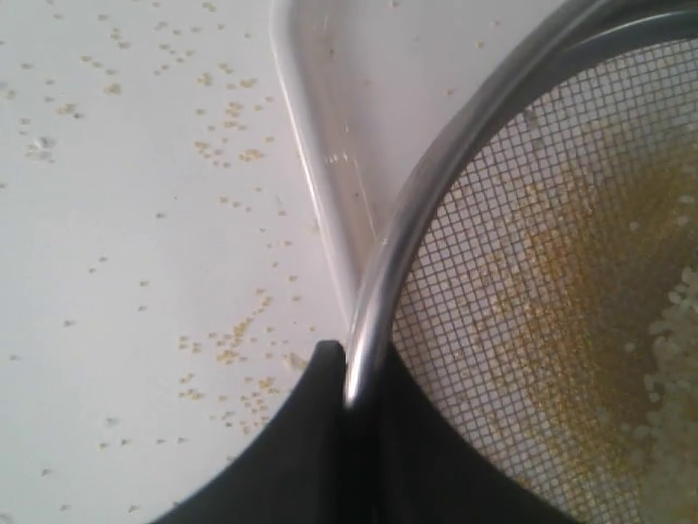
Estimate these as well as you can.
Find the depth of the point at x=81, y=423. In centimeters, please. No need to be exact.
about 18 centimeters
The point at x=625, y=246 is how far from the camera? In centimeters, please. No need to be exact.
about 17 centimeters
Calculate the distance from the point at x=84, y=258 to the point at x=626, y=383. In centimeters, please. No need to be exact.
about 18 centimeters
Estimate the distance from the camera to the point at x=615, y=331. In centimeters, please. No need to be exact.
about 17 centimeters
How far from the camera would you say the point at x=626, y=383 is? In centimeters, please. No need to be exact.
about 17 centimeters
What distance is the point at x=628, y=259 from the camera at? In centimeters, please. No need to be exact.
about 17 centimeters
